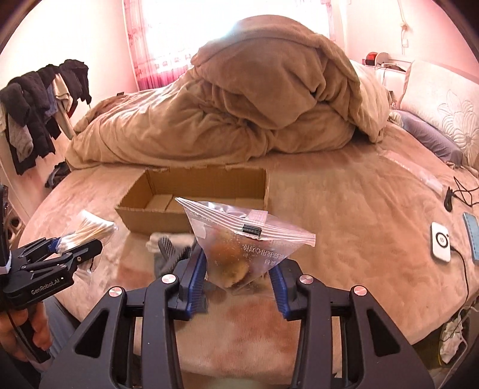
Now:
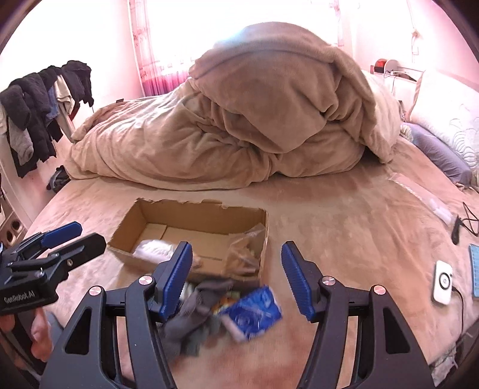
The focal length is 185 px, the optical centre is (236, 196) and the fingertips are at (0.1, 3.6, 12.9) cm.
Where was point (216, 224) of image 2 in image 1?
[219, 188]
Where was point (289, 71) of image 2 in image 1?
[281, 54]
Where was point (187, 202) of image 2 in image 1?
[193, 168]
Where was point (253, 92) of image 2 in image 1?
[251, 72]
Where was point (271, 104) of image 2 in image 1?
[267, 83]
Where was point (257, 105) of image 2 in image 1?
[255, 83]
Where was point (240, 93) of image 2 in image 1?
[240, 73]
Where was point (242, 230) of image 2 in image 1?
[244, 192]
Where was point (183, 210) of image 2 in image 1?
[189, 176]
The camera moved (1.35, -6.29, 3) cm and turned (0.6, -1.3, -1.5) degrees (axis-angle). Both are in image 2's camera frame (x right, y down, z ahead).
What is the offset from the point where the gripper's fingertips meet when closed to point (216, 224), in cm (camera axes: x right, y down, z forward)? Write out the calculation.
Same point in image 1: (219, 188)
Lens distortion: small
Without the rotation = (219, 188) rotated by (-0.6, 1.3, 1.5) degrees = (223, 190)
Shift in y = 190 - 224 = -34 px
Pixels from centre = 190 - 196 = -6 px
Depth = (focal length * move down - pixels from centre * move ahead) / shift = (185 * (-6.29) - (-6) * 3) / (-34) = (-1163.65 - (-18)) / (-34) = -1145.65 / (-34) = 33.7 cm
Right of the camera = (x - centre x) * depth / focal length = (216 - 236) * 33.7 / 185 = -3.6 cm
Down from the camera = (y - centre y) * depth / focal length = (224 - 196) * 33.7 / 185 = 5.1 cm
Offset = (right, down, depth) - fingertips = (-3.6, 5.1, 33.7) - (0.1, 3.6, 12.9) = (-3.7, 1.5, 20.8) cm
Is that point where the fingertips would close? no
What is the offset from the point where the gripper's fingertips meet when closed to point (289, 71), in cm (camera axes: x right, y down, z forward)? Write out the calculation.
Same point in image 1: (281, 54)
Lens distortion: too large to triangulate
Depth by eye: about 23.1 cm
Right of the camera: about 8.2 cm
Down from the camera: about -19.4 cm
Offset = (right, down, depth) - fingertips = (8.2, -19.4, 23.1) - (0.1, 3.6, 12.9) = (8.1, -23.0, 10.2) cm
Is that point where the fingertips would close? no
